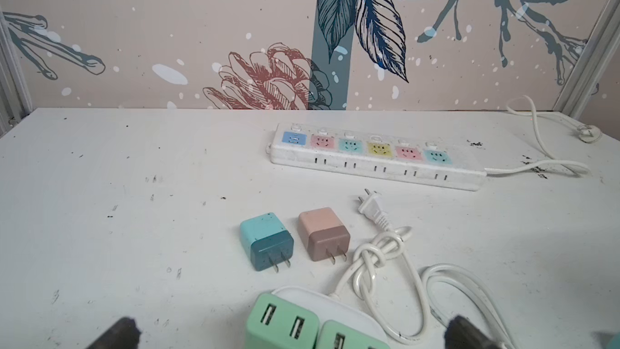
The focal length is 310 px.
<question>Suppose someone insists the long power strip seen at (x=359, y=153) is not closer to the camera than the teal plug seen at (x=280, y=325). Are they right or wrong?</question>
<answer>right</answer>
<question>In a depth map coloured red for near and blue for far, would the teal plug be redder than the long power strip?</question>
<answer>yes</answer>
